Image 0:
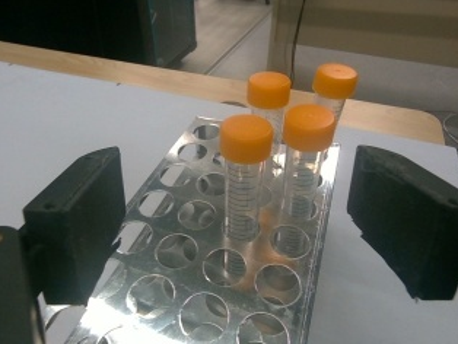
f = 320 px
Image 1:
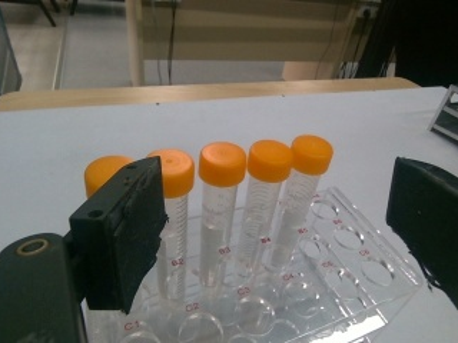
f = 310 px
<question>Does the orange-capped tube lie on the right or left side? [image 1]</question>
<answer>left</answer>
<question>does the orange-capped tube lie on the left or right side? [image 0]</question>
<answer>right</answer>
